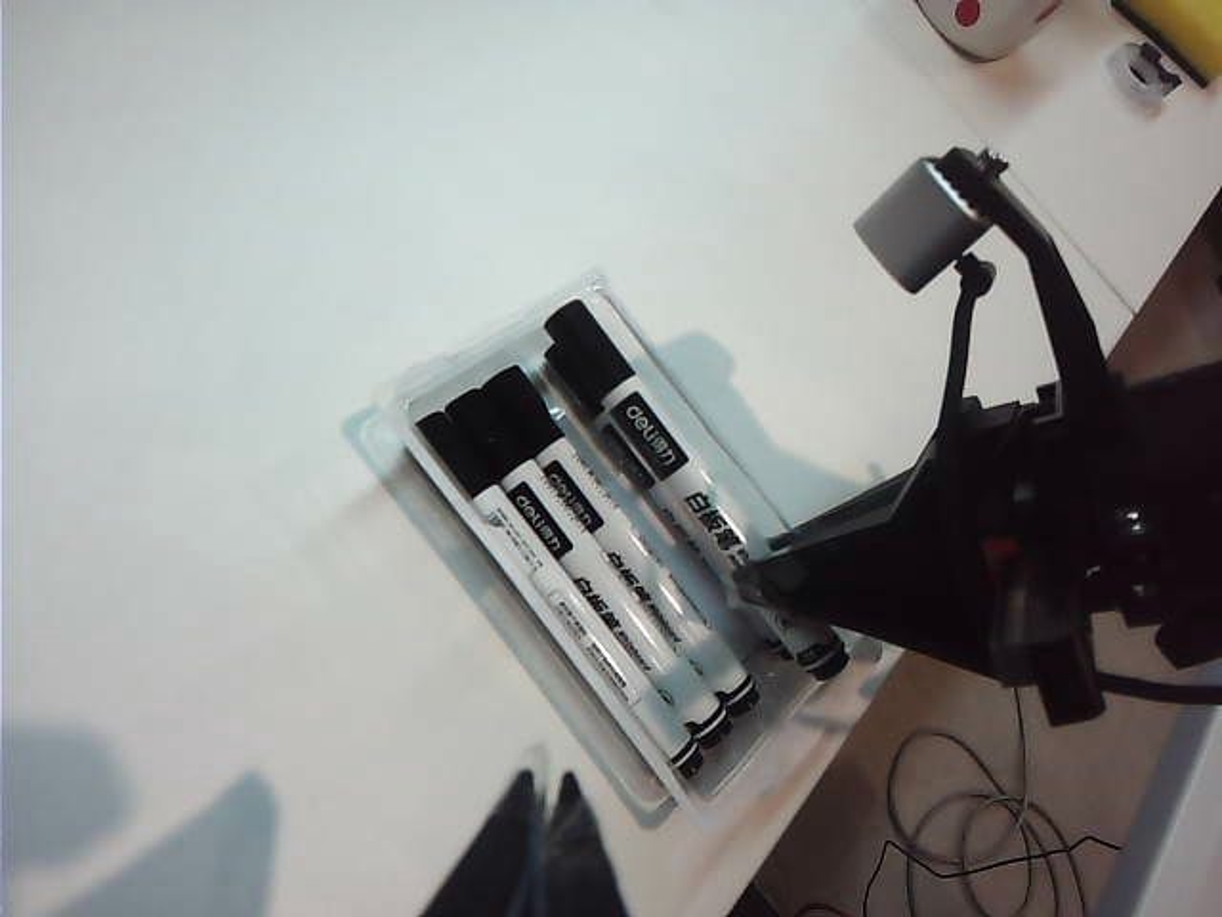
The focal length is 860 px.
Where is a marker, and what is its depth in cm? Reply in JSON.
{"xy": [587, 635], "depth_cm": 27.7}
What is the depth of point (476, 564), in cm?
28.4
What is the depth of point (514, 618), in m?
0.283
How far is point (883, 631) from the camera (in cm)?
24.1
